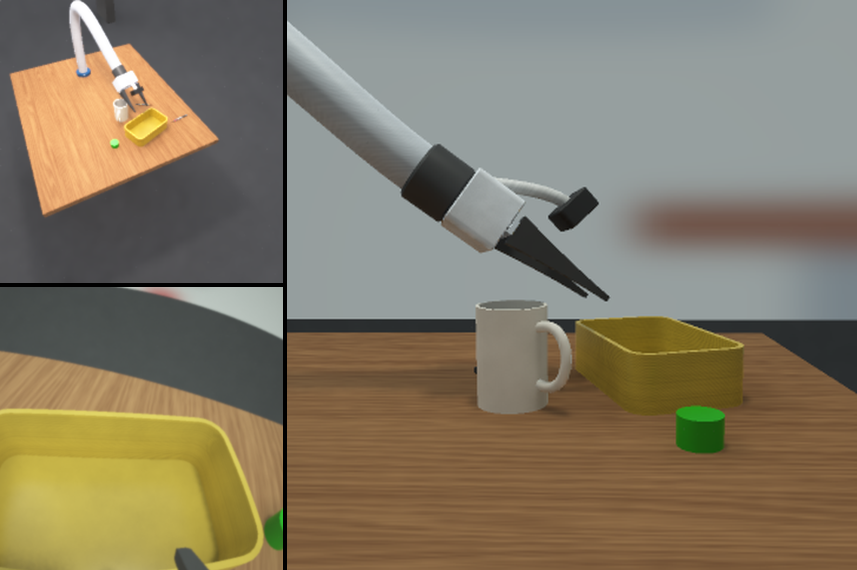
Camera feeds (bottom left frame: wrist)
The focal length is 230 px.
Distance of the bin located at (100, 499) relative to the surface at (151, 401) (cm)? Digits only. 15.2
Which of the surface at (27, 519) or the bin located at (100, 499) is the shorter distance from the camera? surface at (27, 519)
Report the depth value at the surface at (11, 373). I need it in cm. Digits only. 28.0
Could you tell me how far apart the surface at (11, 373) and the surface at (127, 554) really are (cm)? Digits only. 27.2
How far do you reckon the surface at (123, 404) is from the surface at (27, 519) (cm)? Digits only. 17.3
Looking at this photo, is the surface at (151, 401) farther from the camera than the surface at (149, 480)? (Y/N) Y
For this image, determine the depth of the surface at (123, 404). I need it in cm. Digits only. 27.8
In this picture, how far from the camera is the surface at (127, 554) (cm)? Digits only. 15.5
